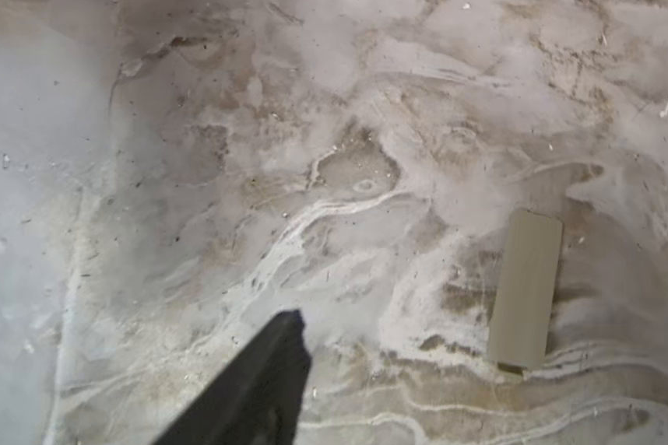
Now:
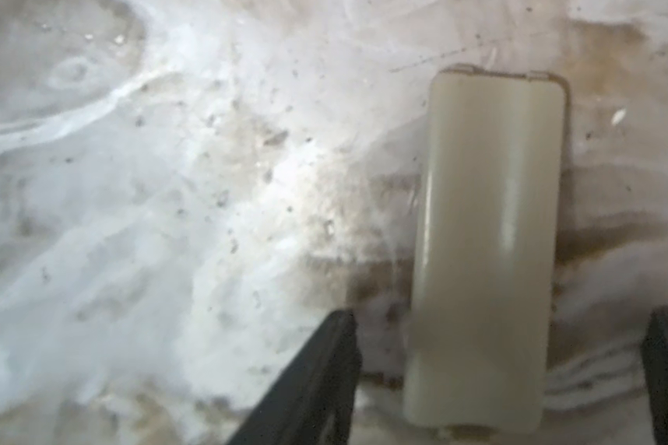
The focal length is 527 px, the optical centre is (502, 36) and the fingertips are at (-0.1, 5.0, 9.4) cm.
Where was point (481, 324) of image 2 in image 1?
[519, 325]
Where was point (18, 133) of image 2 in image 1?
[335, 208]
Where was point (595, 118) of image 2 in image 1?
[572, 239]
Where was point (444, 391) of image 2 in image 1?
[501, 354]
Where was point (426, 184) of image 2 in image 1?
[503, 256]
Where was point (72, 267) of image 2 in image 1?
[340, 274]
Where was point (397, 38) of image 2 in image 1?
[499, 193]
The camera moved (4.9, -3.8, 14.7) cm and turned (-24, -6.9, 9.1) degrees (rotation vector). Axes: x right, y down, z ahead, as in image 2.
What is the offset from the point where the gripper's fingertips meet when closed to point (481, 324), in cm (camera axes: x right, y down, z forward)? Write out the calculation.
Same point in image 1: (519, 325)
Lens distortion: small
Without the rotation = (519, 325) rotated by (24, 6.9, -9.1) degrees = (602, 72)
Shift in y = 72 - 324 = -252 px
Pixels from centre = 72 - 36 = 36 px
Depth = (focal length · move down - pixels from centre · move ahead) / shift = (527 · (-3.8) - 36 · 14.7) / (-252) = (-2002.6 - 529.2) / (-252) = -2531.8 / (-252) = 10.0 cm
Right of the camera ≈ -0.4 cm
Down from the camera ≈ 5.1 cm
Offset = (right, down, depth) - fingertips = (-0.4, 5.1, 10.0) - (-0.1, 5.0, 9.4) = (-0.3, 0.1, 0.6) cm
Is that point where the fingertips would close? yes
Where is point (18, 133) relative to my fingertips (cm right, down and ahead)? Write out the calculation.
Same point in image 1: (335, 208)
Lens distortion: small
Without the rotation = (335, 208) rotated by (24, 6.9, -9.1) degrees = (420, -2)
Shift in x = 420 - 18 = 402 px
Pixels from centre = 420 - 502 = -82 px
Depth = (focal length · move right - pixels from centre · move ahead) / shift = (527 · 4.9 - (-82) · 14.7) / 402 = (2582.3 - (-1205.4)) / 402 = 3787.7 / 402 = 9.4 cm
Right of the camera = (x - centre x) · depth / focal length = (18 - 502) · 9.4 / 527 = -8.6 cm
Down from the camera = (y - centre y) · depth / focal length = (133 - 36) · 9.4 / 527 = 1.7 cm
Offset = (right, down, depth) - fingertips = (-8.6, 1.7, 9.4) - (-0.1, 5.0, 9.4) = (-8.5, -3.3, 0.0) cm
Is that point where the fingertips would close? no
